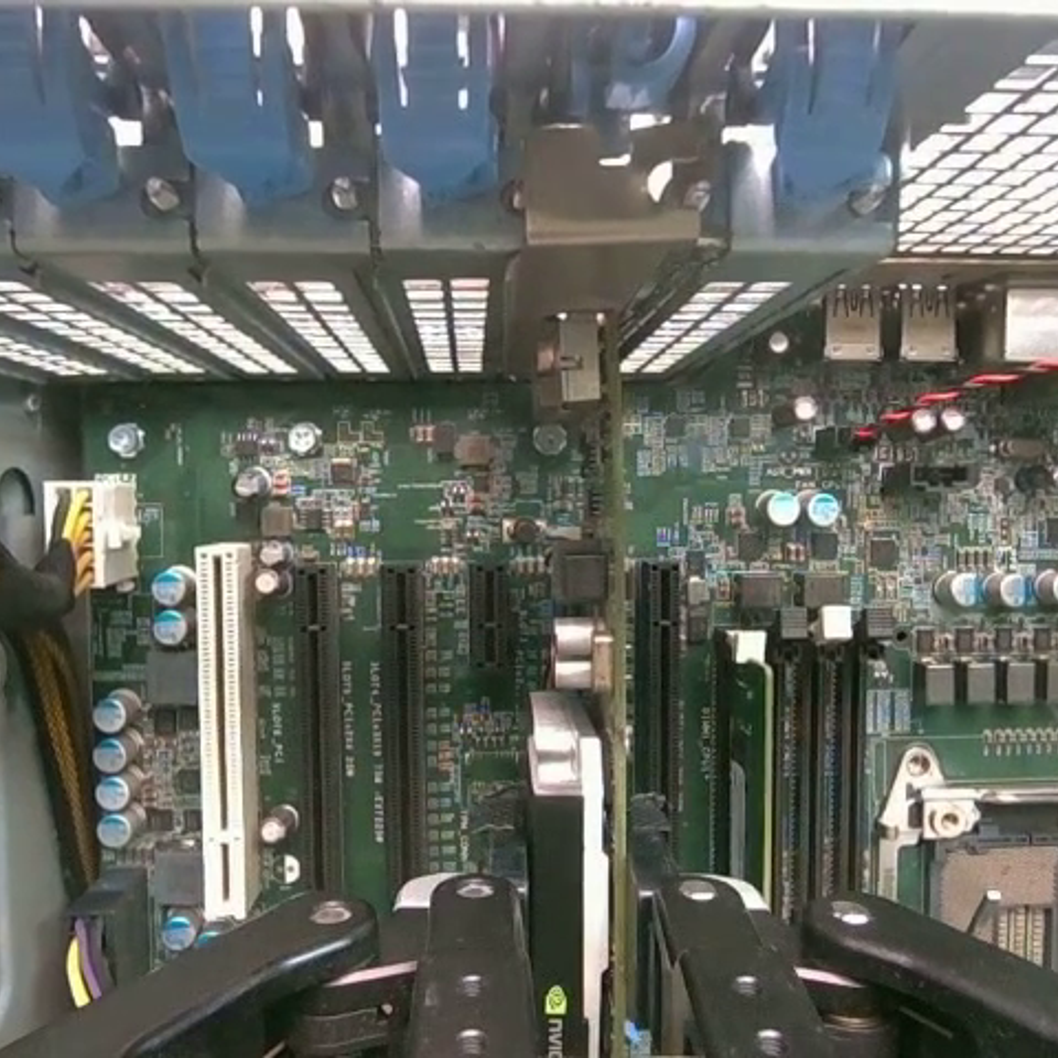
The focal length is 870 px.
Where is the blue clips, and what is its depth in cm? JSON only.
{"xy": [439, 109], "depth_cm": 8.7}
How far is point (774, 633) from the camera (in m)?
0.203
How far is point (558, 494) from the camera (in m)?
0.211
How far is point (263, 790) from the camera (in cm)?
20.9
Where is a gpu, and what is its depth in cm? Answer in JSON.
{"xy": [569, 805], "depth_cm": 13.0}
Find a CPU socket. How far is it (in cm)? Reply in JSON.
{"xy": [1023, 860], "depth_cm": 21.9}
